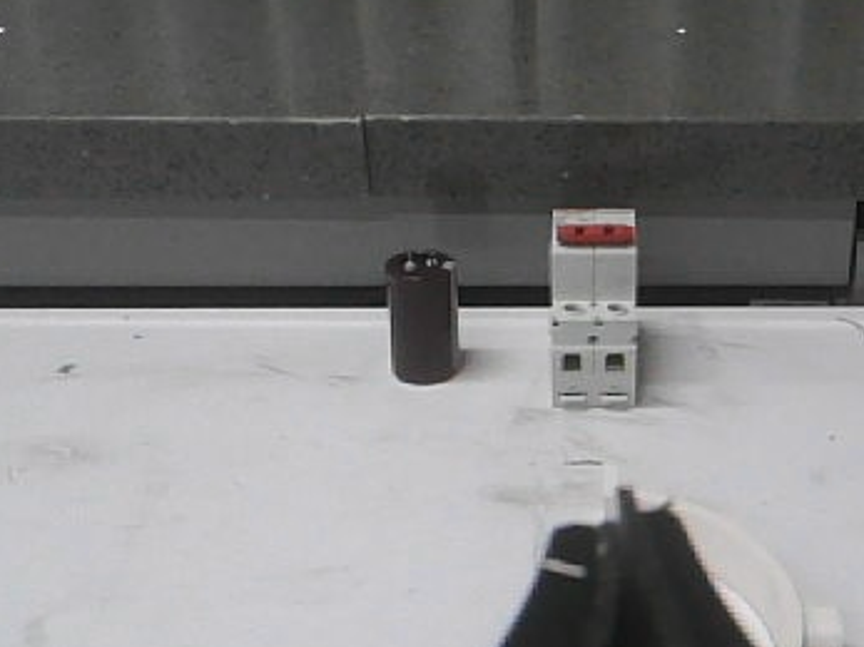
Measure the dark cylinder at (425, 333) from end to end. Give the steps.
True span ≈ 5.7 cm
Edges: (419, 253), (429, 385)
Span in pixels = √((429 - 419)² + (385 - 253)²) = 132 px
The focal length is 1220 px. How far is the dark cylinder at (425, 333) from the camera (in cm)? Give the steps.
Depth = focal length · true span / span in pixels = 1220 · 5.7 / 132 = 52.7 cm
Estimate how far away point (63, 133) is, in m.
0.555
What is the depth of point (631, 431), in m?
0.493
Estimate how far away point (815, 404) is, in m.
0.513
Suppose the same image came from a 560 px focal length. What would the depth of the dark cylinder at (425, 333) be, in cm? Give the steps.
Depth = focal length · true span / span in pixels = 560 · 5.7 / 132 = 24.2 cm
